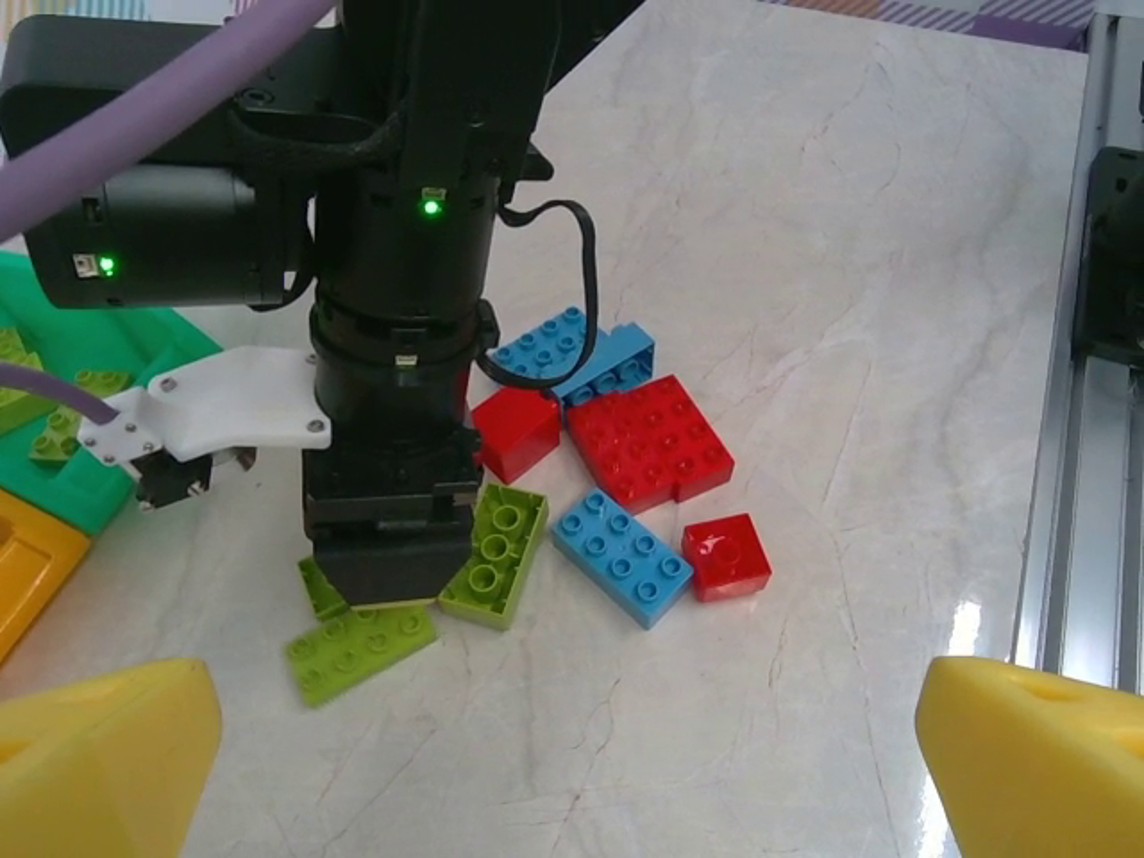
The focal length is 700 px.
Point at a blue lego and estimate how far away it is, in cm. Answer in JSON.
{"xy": [614, 549], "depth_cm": 32.6}
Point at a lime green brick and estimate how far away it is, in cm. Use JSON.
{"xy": [487, 588], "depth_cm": 32.7}
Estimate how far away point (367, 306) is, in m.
0.217
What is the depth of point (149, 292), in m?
0.186
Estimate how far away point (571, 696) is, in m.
0.308
